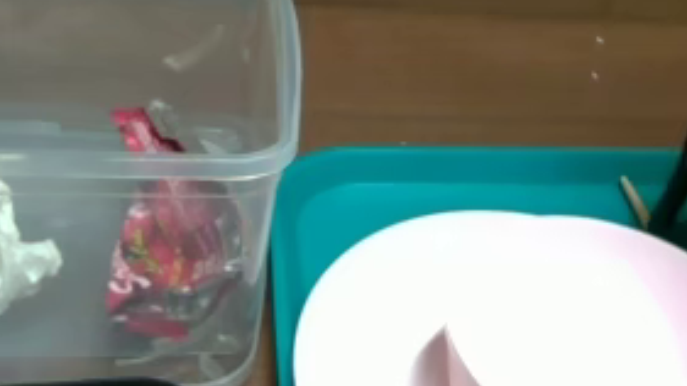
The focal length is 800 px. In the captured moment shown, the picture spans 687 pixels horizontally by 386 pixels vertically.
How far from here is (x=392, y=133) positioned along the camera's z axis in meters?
0.470

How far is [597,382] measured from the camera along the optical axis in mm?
311

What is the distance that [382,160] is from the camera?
42.3 centimetres

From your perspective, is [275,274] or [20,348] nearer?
[20,348]

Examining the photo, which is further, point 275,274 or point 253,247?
point 275,274

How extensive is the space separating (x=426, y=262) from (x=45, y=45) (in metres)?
0.219

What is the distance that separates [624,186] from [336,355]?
220mm

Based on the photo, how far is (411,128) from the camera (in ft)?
1.566

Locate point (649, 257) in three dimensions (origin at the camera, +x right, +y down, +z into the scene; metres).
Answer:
(0.122, 0.026, 0.319)

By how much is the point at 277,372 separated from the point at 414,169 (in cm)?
15.1

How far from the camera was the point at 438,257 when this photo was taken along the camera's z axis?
0.351m

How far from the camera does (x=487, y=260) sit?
0.313 meters

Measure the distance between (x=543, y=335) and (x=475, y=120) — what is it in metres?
0.198

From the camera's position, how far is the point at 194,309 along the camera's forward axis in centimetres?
28.9

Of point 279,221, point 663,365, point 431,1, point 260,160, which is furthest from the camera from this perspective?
point 431,1

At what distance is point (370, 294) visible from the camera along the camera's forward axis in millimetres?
327

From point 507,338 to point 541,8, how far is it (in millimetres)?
394

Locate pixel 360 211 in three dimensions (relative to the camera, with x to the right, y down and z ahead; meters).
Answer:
(0.009, 0.009, 0.404)

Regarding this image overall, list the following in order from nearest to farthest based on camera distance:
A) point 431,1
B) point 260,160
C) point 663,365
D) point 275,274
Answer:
point 260,160 < point 663,365 < point 275,274 < point 431,1

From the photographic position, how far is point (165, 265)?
274 mm

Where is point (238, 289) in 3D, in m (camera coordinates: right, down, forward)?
(-0.037, 0.034, 0.287)

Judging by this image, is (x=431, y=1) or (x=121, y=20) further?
(x=431, y=1)

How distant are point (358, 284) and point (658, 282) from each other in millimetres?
120
